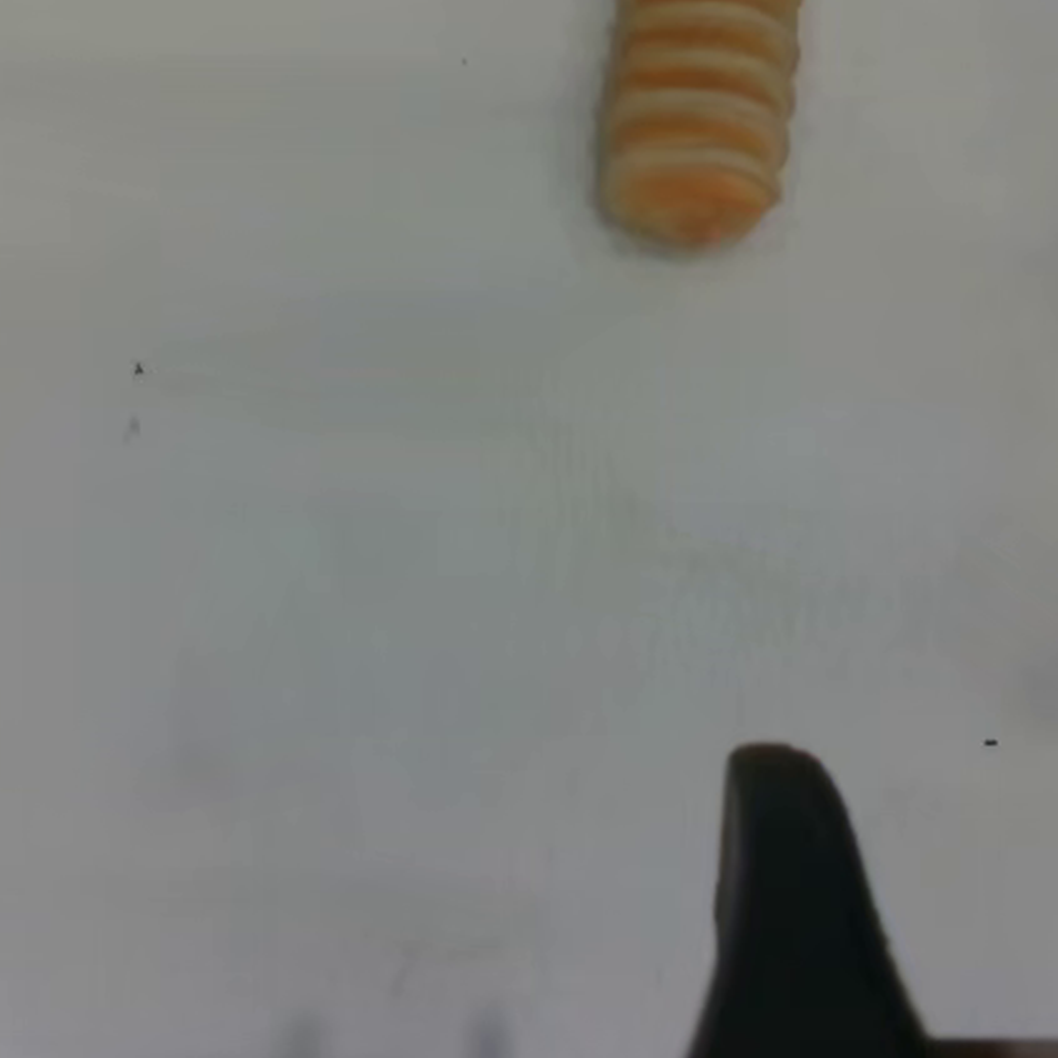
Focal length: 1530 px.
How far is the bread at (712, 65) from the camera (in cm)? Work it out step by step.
Real span ~ 6.2 cm
Endpoints: (614, 53), (792, 75)
Span in pixels = sqrt((792 - 614)**2 + (75 - 53)**2) = 179 px
Distance from the camera = focal length * real span / span in pixels = 1530 * 6.2 / 179 = 53.0 cm
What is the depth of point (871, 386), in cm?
52.9
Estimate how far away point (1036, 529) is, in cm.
51.7
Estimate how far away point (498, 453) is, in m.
0.511
